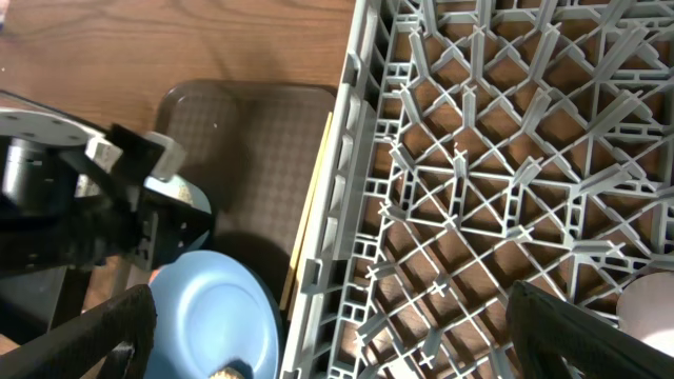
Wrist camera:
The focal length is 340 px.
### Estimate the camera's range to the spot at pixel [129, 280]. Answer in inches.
19.2 in

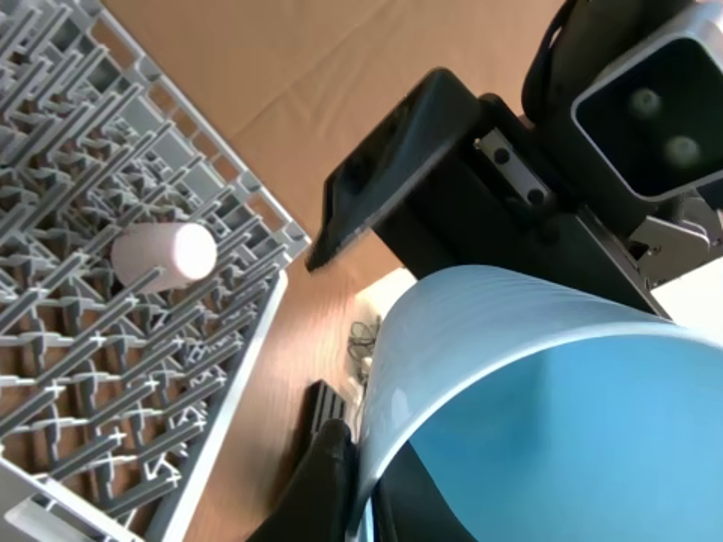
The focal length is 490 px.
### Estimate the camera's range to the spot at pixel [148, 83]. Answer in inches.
24.6 in

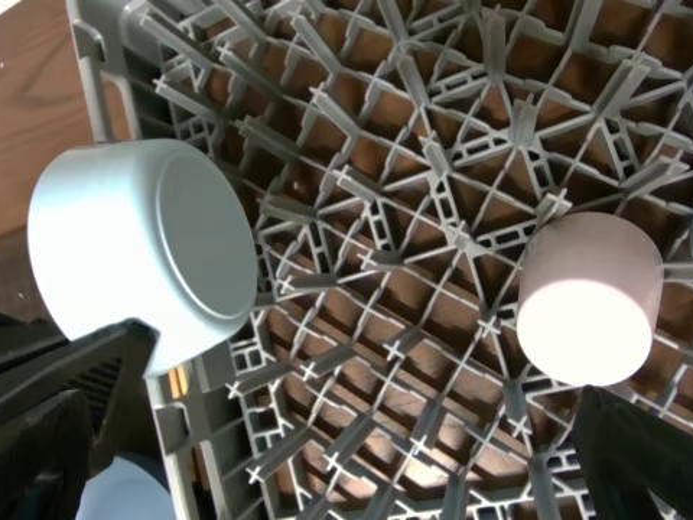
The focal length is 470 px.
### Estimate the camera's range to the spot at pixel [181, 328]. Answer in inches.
7.5 in

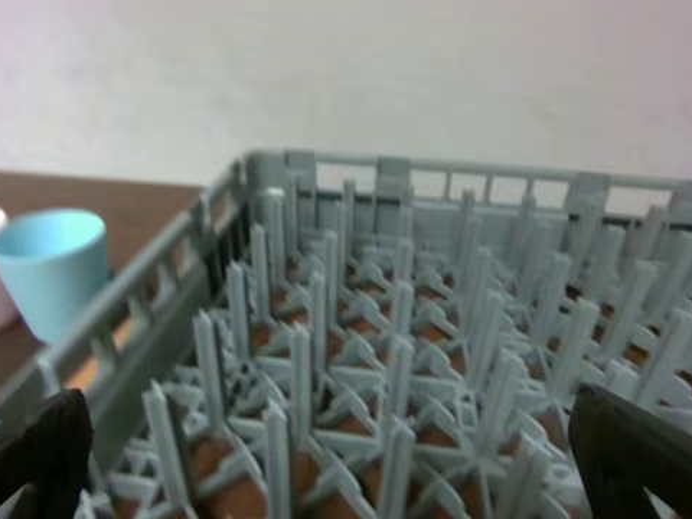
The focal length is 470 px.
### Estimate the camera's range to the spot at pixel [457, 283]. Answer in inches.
16.2 in

